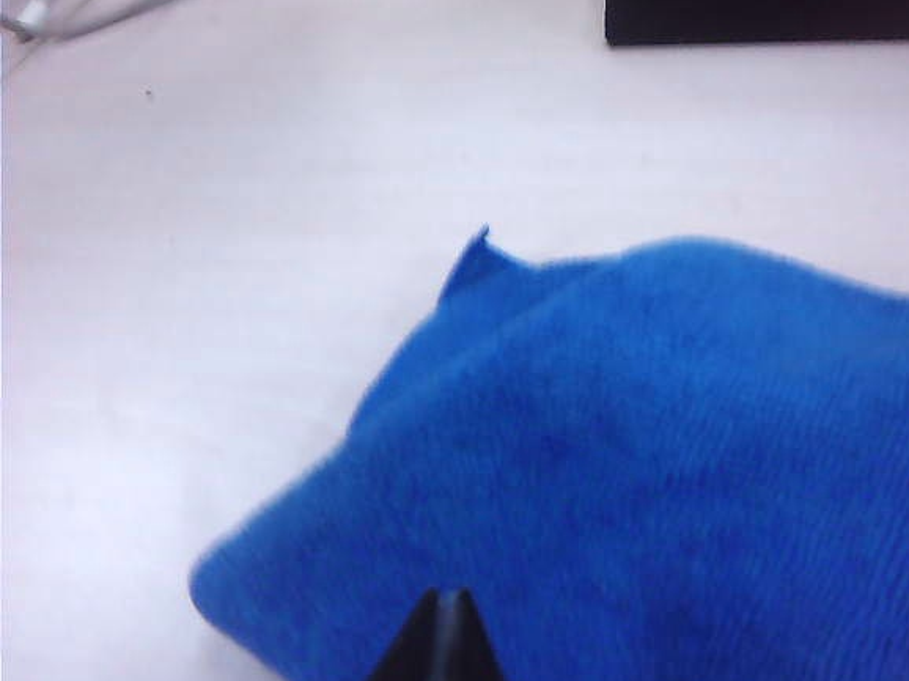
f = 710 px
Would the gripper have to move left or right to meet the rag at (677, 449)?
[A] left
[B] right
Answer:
[B]
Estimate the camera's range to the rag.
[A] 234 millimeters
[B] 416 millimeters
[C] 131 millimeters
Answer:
[C]
